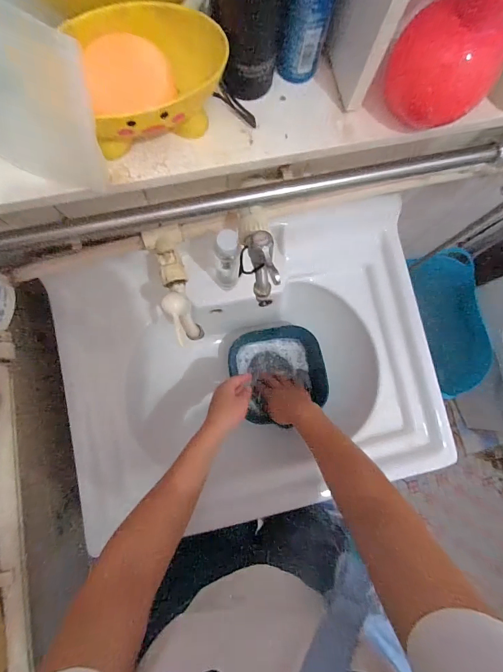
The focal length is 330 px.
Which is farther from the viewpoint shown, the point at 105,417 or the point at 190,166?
the point at 105,417

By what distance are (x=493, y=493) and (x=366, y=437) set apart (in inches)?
48.21

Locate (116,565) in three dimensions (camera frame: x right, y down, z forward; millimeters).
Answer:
(-133, 226, 323)

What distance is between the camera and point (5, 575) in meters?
0.384

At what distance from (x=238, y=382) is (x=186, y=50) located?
0.406m

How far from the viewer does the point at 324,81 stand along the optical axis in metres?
0.260

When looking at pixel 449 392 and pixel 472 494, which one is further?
pixel 472 494

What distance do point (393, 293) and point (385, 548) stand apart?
395 millimetres

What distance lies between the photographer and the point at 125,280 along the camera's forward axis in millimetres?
537

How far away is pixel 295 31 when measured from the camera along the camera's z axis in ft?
0.719

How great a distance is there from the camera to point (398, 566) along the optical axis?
0.346 metres

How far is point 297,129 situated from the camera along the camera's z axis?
25.7 centimetres

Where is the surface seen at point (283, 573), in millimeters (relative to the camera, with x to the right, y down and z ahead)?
(40, 296, 409)

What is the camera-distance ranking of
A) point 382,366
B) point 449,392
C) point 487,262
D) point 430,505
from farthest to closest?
point 430,505, point 449,392, point 487,262, point 382,366

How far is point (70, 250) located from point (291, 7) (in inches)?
15.15

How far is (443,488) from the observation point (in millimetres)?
1361

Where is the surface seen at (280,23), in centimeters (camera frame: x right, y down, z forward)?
(1.9, -20.5, 21.5)

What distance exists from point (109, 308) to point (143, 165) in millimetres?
339

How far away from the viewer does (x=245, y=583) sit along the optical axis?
381 millimetres

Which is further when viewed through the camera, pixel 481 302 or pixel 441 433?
pixel 481 302

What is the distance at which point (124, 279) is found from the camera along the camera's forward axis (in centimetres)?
53.6

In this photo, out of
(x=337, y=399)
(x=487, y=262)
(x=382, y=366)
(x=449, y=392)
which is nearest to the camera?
(x=382, y=366)

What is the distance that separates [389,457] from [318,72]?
1.847ft
